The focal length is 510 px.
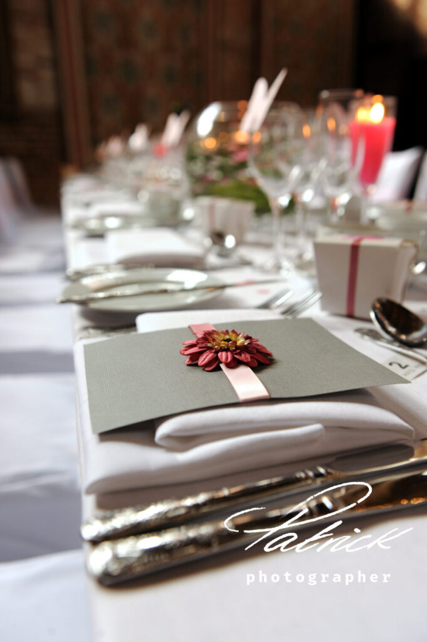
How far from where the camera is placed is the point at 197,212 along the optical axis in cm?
120

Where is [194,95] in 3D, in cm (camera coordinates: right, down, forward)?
(-21, -252, 573)

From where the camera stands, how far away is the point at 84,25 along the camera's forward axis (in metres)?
5.18

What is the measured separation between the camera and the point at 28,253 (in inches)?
86.0

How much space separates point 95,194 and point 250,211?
1.49m

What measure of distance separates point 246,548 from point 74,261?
2.68ft

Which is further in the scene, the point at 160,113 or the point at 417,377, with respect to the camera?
the point at 160,113

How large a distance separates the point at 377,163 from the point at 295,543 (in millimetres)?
972

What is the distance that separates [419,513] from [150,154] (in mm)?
2445

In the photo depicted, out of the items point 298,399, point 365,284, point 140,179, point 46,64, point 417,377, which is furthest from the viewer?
point 46,64

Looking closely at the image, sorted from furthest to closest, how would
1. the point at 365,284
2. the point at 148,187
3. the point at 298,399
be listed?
the point at 148,187 → the point at 365,284 → the point at 298,399

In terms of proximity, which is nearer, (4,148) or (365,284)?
(365,284)

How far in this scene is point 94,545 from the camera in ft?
0.88

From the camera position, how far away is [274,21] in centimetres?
566

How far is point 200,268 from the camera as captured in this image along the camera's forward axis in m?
0.90

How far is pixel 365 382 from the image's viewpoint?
14.7 inches

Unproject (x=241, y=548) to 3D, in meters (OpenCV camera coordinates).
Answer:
(0.02, 0.13, 0.28)

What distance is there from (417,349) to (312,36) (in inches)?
247

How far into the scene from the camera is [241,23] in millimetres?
5602

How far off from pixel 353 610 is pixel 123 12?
615 cm

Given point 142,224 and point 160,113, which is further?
point 160,113

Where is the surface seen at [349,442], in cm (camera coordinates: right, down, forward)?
(9, 8, 35)

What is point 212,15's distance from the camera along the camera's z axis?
17.9 feet
